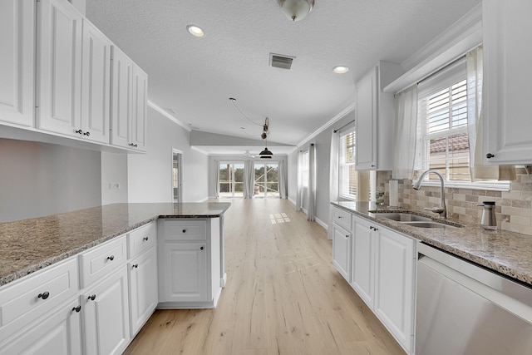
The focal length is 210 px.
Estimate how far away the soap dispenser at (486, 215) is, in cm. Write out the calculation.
Endpoints: (486, 200), (488, 229)
True span ~ 18.4 cm
Span in the image = sqrt((488 - 486)**2 + (229 - 200)**2) = 29 px
Distance from the camera = focal length * true span / span in the image = 210 * 18.4 / 29 = 133.2 cm
